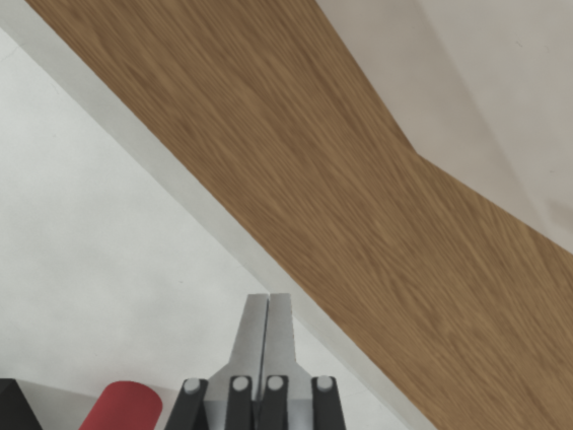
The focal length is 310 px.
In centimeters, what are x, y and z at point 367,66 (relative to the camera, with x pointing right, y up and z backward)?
(17.0, 31.0, -64.4)

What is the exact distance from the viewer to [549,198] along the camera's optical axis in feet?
0.98

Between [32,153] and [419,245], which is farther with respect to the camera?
[419,245]

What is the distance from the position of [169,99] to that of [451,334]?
1123mm

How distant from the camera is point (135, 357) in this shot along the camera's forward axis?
0.19 metres

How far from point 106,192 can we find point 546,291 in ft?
4.00

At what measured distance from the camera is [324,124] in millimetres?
781

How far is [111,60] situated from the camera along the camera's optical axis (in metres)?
0.75

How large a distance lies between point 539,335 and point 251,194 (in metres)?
1.05

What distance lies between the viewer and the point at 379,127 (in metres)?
0.78

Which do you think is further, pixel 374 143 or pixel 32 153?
pixel 374 143

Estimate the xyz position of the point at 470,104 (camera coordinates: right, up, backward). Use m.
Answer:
(0.192, 0.115, -0.321)

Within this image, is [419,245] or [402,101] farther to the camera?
[419,245]

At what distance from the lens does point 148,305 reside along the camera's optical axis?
0.566 feet

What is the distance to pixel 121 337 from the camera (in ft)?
0.60

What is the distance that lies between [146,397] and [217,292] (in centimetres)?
9.4

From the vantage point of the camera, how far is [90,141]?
0.449 ft
